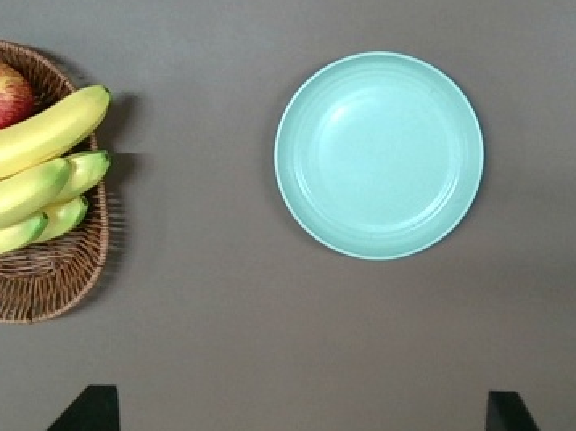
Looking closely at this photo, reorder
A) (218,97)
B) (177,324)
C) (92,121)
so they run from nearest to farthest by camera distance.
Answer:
(92,121)
(218,97)
(177,324)

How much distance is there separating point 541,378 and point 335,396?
216mm

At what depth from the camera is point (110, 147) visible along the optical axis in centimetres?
64.3

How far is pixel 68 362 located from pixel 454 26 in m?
0.53

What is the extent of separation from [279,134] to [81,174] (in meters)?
0.18

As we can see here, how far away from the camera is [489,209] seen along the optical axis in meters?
0.61

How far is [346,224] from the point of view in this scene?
61.9cm

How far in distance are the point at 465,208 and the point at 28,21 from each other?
465 millimetres

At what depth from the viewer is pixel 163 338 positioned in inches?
26.58

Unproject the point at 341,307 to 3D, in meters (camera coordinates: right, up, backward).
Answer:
(0.057, -0.095, -0.646)

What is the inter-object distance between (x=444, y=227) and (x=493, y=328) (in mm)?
127

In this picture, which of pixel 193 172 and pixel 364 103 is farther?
pixel 193 172

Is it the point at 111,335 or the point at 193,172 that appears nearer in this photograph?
the point at 193,172

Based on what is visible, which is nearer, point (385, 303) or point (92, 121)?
point (92, 121)

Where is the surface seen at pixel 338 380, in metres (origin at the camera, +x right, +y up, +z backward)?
(0.054, -0.173, -0.661)

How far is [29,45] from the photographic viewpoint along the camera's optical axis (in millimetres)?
632

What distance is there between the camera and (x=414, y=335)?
0.64 metres

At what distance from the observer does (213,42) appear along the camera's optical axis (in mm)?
610

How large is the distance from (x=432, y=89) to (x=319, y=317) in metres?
0.26

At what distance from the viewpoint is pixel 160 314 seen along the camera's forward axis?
2.199ft

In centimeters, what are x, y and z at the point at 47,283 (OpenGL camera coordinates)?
(-24.5, -6.9, -66.4)

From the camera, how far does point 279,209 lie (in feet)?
2.08

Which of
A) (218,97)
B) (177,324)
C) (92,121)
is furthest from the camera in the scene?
(177,324)
